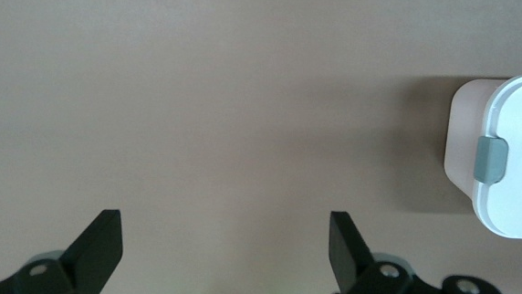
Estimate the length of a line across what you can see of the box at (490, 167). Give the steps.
Actual span ≈ 21.7 cm
Endpoints: (490, 79), (490, 229)
Span in pixels = 229 - 79 = 150 px
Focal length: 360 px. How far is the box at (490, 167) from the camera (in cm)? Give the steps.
Depth = focal length × actual span / span in pixels = 360 × 21.7 / 150 = 52.1 cm
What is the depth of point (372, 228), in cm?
65.3
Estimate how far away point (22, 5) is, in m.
0.602
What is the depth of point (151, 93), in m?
0.621
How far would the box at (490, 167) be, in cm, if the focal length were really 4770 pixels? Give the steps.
Depth = focal length × actual span / span in pixels = 4770 × 21.7 / 150 = 690.1 cm
